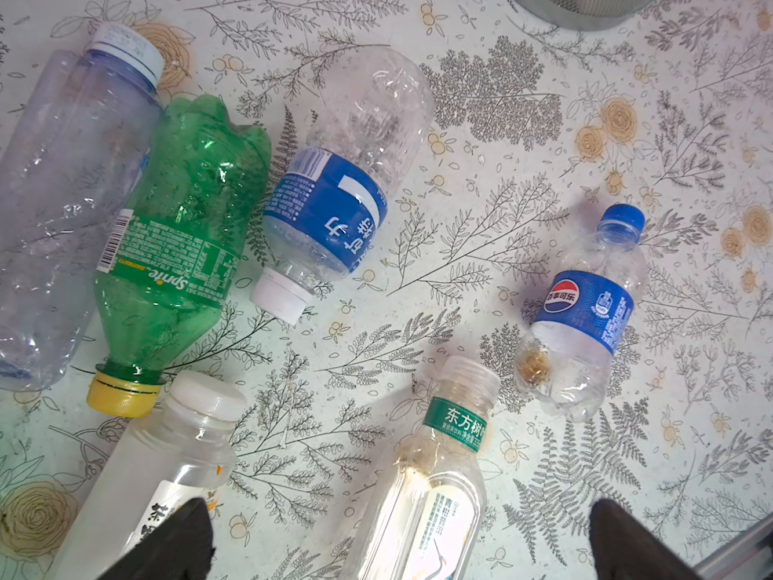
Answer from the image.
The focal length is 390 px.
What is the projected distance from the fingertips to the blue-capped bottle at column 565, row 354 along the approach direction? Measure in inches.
Roughly 5.9 in ahead of the tips.
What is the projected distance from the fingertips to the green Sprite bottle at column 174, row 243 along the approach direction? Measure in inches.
Roughly 4.8 in ahead of the tips.
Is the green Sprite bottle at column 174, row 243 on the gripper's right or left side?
Left, as far as I can tell.
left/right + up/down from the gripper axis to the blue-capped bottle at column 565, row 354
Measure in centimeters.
In the tool frame, pointing the fingers straight at the blue-capped bottle at column 565, row 354 calls for a shift of 10.8 cm right and 5.7 cm down.
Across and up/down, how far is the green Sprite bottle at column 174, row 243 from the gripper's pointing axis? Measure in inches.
Move the gripper 4.3 in left and 1.0 in up.
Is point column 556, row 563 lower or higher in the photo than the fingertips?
Point column 556, row 563 is lower in the photo.
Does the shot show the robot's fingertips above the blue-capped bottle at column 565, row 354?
No.
